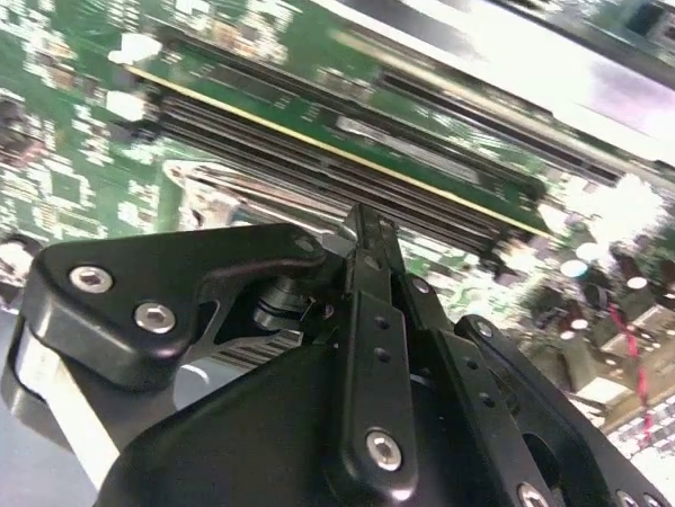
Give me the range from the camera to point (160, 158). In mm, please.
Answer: About 177 millimeters from the camera.
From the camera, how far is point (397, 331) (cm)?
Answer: Estimated at 9.4 centimeters.
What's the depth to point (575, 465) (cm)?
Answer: Close to 8.9 centimeters.
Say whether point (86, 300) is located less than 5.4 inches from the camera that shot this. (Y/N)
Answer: Y
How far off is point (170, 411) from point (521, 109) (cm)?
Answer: 13.6 centimeters
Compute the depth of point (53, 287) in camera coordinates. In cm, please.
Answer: That's 6.9 centimeters.
